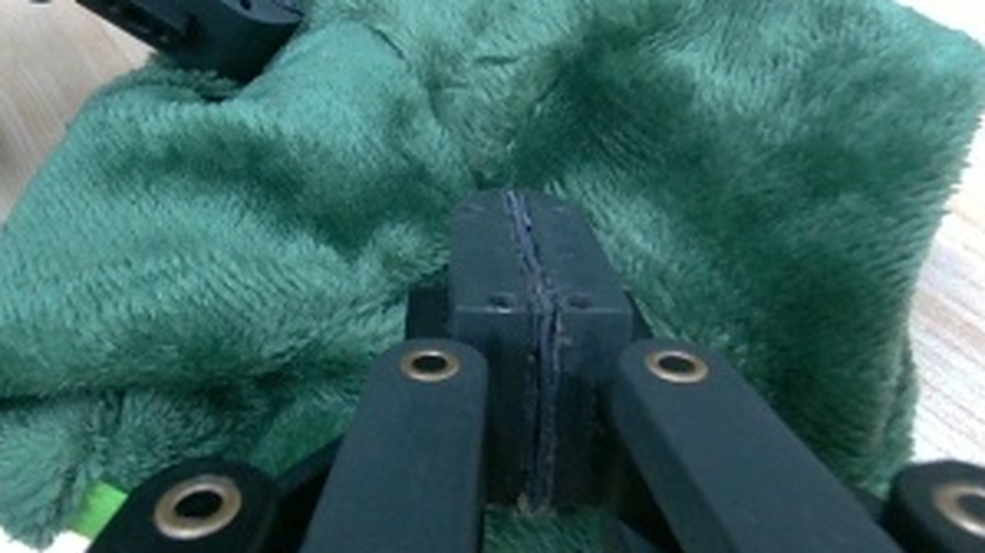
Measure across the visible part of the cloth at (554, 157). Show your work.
True size ≈ 13.3 cm
Opposite edges: (30, 189), (974, 133)
Size in pixels = √((974 − 30)² + (189 − 133)²) = 946 px
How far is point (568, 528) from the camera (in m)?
0.088
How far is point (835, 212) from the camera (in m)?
0.108
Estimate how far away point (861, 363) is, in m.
0.087
